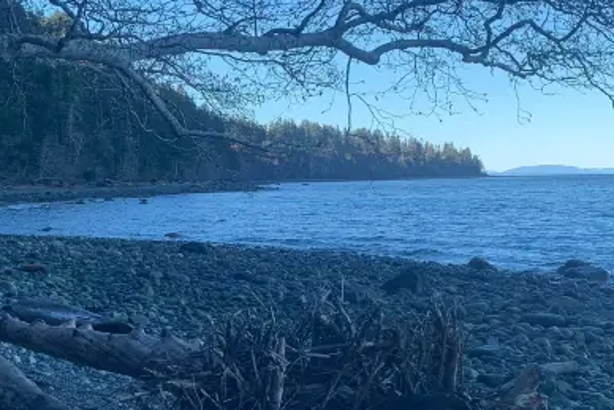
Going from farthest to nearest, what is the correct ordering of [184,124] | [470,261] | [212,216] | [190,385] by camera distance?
[212,216]
[470,261]
[184,124]
[190,385]

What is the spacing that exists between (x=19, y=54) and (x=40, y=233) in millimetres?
24578

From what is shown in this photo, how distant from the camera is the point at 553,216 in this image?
164 ft

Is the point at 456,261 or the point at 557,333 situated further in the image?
the point at 456,261

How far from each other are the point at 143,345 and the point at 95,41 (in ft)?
7.33

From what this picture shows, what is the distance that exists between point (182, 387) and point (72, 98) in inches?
132

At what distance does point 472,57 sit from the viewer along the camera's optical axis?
5.95 metres

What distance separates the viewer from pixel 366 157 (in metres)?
7.69

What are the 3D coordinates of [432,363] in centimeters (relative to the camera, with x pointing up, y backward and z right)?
(-79, -441, 63)

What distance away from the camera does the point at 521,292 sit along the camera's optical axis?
1827 cm

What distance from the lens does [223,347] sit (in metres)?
4.36

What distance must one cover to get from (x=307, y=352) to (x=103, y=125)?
133 inches

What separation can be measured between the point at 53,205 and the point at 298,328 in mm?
45642

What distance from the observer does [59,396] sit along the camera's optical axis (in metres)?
8.02

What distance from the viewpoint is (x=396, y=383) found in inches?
174

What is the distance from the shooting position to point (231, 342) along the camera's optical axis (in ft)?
14.3

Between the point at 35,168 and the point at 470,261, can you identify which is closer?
the point at 35,168

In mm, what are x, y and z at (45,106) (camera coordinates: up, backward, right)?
(778, -7153, -2096)

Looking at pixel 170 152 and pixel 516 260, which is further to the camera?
pixel 516 260

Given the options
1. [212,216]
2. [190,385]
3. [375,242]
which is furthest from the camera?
[212,216]

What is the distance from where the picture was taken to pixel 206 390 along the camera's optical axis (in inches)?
162

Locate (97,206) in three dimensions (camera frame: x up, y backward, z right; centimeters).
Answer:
(-12, -4894, -1156)

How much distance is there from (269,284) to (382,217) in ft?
101
